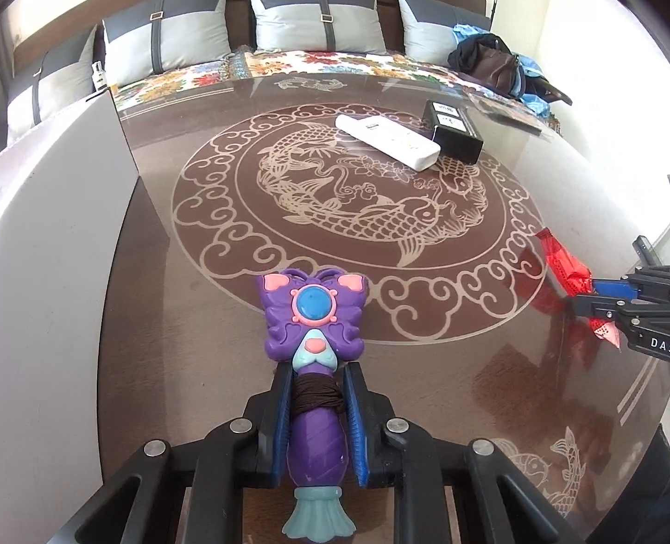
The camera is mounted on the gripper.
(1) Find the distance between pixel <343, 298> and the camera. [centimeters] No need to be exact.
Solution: I'd estimate 13 cm.
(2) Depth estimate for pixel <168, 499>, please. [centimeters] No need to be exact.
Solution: It's about 5 cm away.
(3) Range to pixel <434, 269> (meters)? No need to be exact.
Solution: It's about 0.18 m away.
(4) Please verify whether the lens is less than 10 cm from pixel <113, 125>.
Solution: No
